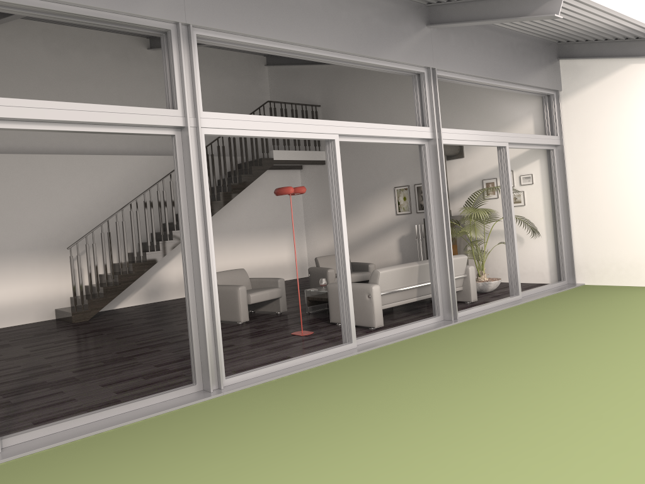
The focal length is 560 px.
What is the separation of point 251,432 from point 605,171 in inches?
276

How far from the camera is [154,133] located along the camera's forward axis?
453 cm

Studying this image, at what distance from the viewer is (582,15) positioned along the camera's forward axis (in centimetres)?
660

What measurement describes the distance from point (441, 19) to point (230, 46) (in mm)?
2784

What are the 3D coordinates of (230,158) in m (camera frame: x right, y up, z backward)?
(-1.92, 1.28, -11.58)

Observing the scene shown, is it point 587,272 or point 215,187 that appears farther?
point 215,187

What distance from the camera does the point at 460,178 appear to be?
10.4 meters

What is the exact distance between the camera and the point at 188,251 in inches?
183

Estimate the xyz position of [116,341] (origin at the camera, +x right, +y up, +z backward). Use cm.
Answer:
(-272, -160, -738)

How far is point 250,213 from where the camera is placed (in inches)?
511

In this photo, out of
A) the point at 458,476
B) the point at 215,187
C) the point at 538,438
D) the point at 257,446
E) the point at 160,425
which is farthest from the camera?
the point at 215,187

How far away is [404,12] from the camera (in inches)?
253

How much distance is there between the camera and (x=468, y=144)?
7199 mm

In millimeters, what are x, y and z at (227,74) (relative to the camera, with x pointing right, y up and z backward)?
(-2385, 3655, -13950)

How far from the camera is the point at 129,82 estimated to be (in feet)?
40.4

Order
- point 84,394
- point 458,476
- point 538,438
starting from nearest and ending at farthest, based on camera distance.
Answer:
point 458,476 < point 538,438 < point 84,394

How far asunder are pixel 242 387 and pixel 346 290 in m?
1.55

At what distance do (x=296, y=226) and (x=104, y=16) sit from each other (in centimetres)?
980

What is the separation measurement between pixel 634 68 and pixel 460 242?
373 cm

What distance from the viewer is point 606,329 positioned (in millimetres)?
5672

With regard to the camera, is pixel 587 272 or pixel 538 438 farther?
pixel 587 272

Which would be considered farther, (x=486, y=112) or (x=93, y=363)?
(x=486, y=112)

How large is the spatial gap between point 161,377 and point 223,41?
317 cm
